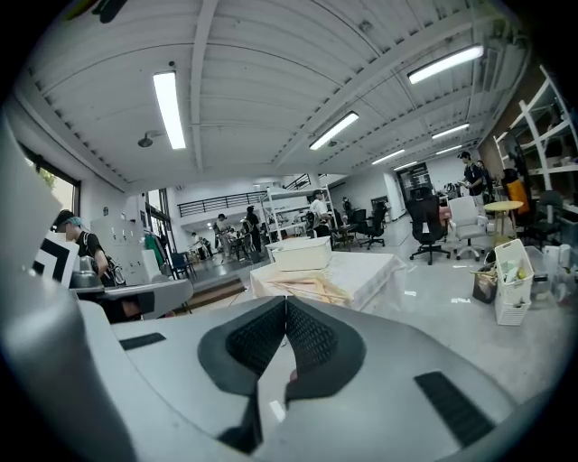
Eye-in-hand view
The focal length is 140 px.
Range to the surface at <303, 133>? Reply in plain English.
2.38 metres from the camera.

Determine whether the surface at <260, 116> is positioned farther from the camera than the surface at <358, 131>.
No.

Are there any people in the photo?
Yes, several people are in the photo.

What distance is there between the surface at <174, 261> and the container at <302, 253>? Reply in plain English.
The distance is about 4.08 metres.

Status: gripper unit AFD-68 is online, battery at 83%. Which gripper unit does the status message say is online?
AFD-68

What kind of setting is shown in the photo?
It is a large indoor workshop or open workspace.

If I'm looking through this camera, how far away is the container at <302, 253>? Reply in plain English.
Looks like 0.78 metres.

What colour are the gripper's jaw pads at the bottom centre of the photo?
The gripper's jaw pads are black.

